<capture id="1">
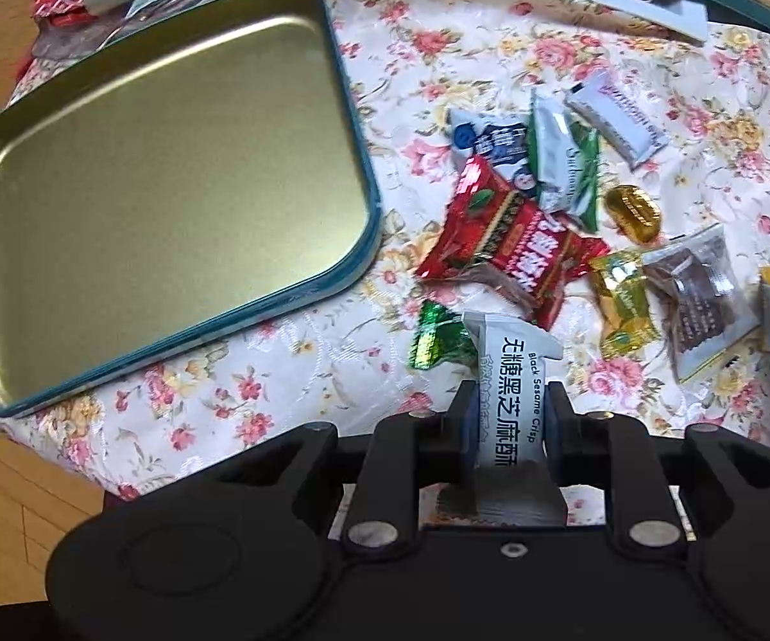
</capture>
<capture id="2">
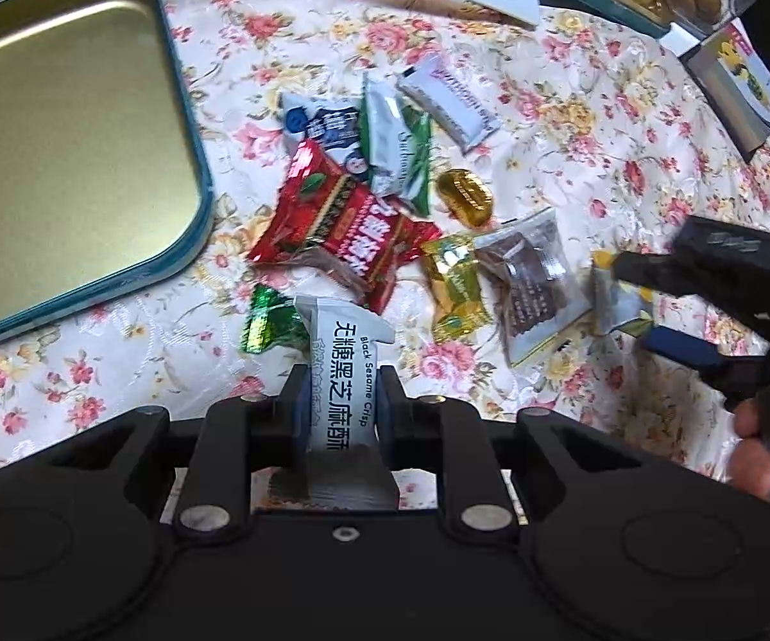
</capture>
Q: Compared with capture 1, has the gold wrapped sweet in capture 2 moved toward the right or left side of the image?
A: left
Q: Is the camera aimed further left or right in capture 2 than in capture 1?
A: right
